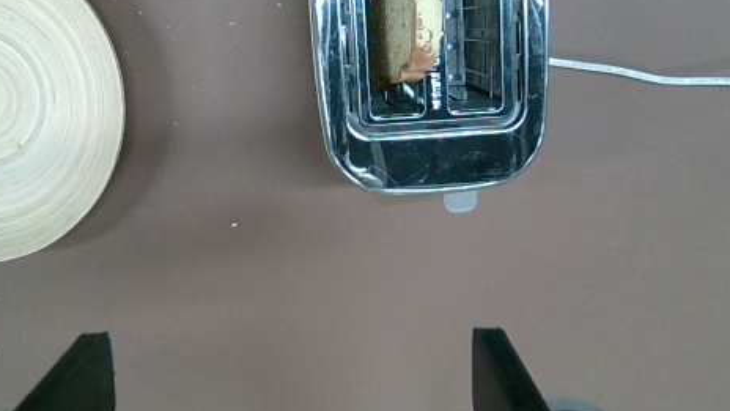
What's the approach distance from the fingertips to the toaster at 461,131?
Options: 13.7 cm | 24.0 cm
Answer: 24.0 cm
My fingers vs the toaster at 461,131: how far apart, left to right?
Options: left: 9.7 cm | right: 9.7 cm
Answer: right: 9.7 cm
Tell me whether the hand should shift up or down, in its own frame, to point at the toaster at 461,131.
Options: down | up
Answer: up
